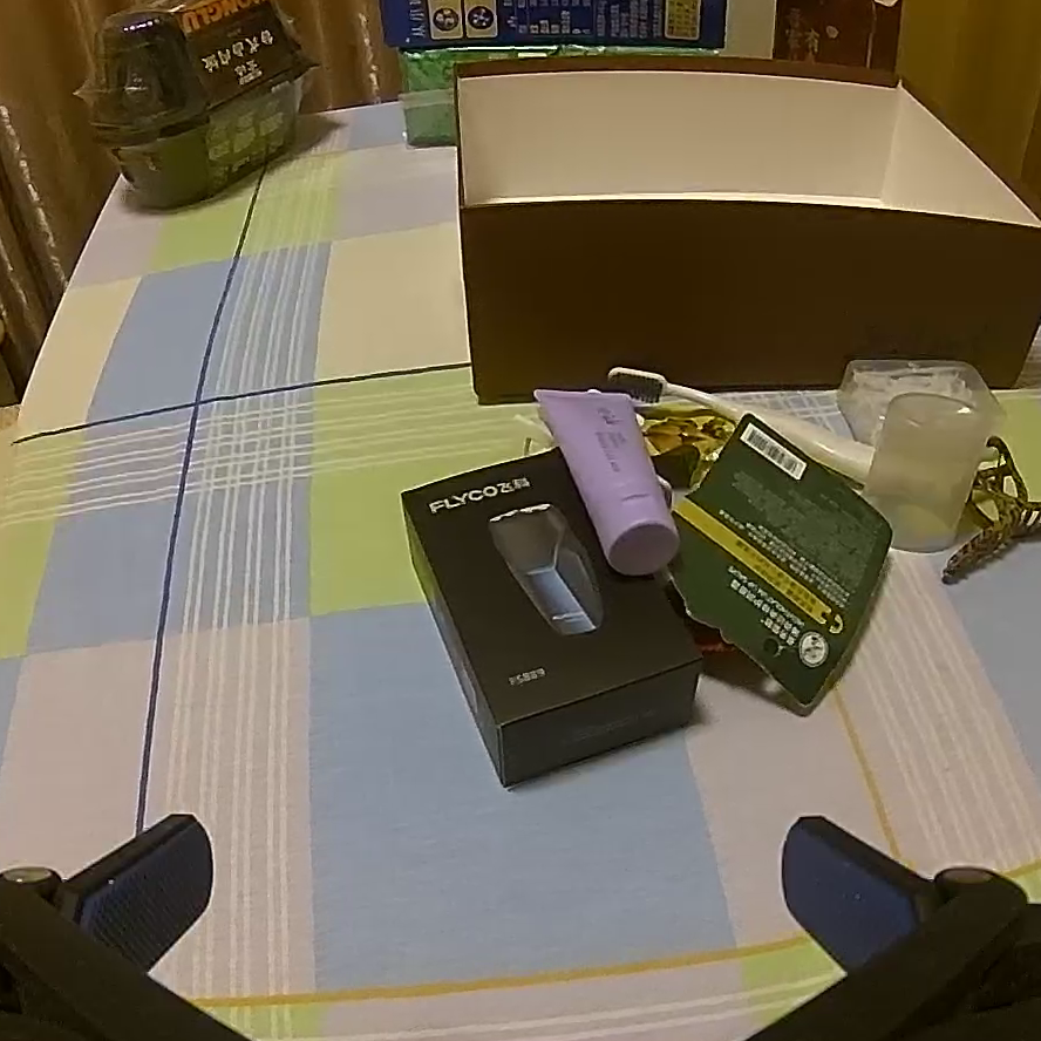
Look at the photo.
Q1. I'd like to know the width of the purple tube near (596, 428). Give it in centimetres. Just the number.
A1. 3.3

